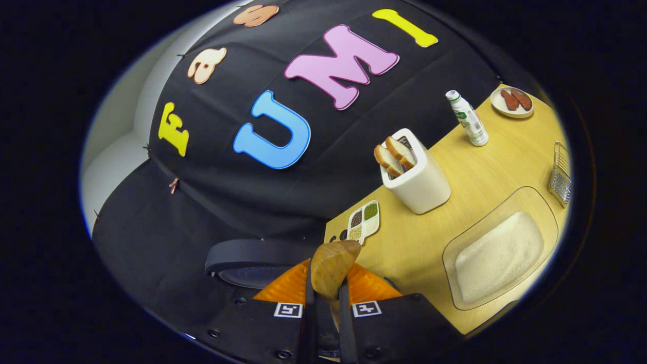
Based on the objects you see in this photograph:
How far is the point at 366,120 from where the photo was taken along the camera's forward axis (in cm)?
56.8

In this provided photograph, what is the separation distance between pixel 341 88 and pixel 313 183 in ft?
1.512

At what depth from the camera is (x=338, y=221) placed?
2.449 feet

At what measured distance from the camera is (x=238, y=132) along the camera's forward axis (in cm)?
60.9

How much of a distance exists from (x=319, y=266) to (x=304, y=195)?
0.665 meters

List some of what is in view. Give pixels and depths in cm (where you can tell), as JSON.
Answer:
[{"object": "white chopstick holder", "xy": [419, 184], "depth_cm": 31.9}, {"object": "spoon", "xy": [332, 263], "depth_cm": 9.6}, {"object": "wire basket", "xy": [561, 174]}, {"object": "wooden table", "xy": [484, 166]}, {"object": "bottle", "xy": [468, 119]}, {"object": "plate", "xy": [512, 101]}]

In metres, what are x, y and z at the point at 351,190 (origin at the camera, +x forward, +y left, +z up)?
(0.728, -0.126, -0.044)

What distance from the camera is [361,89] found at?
0.507 meters

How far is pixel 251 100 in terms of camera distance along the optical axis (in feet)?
1.779

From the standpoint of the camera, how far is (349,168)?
2.218ft

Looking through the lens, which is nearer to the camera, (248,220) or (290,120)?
(290,120)

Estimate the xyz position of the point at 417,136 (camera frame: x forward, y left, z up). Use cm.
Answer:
(57.4, -38.2, 21.2)

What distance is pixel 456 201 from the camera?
32.0 cm

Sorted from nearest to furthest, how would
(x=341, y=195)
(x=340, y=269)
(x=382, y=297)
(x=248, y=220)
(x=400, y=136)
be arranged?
(x=382, y=297) → (x=340, y=269) → (x=400, y=136) → (x=341, y=195) → (x=248, y=220)

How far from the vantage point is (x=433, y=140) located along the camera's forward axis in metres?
0.572

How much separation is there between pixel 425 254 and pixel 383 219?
22.7 centimetres

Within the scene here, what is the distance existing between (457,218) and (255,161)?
759 millimetres
